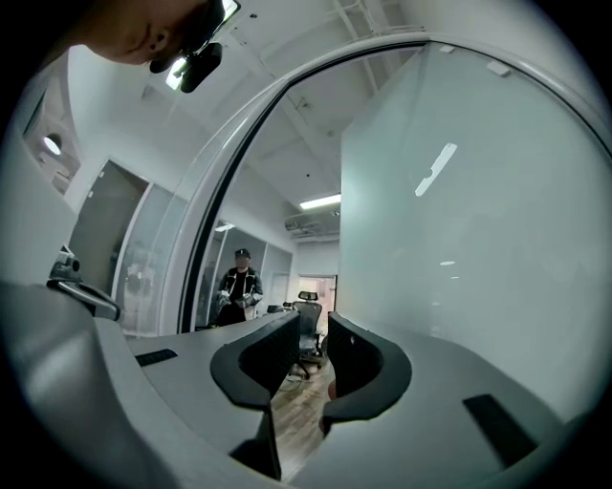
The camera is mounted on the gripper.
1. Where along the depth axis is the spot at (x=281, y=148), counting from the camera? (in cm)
233 centimetres
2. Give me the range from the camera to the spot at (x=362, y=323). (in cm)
45 centimetres
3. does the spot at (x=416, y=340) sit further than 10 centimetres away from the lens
Yes
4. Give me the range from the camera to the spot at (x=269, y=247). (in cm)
361 centimetres
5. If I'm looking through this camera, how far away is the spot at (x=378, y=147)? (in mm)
543 millimetres
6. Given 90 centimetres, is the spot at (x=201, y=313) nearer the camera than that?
No
